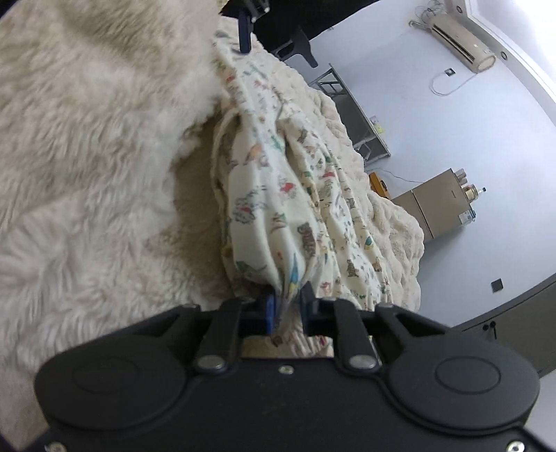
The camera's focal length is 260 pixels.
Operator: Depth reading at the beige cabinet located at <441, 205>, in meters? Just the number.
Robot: 1.54
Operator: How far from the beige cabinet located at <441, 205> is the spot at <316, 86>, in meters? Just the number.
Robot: 1.71
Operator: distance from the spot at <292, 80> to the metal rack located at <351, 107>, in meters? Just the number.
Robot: 1.25
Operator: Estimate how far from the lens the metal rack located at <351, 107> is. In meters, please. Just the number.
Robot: 2.19
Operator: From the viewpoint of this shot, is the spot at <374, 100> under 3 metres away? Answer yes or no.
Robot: yes
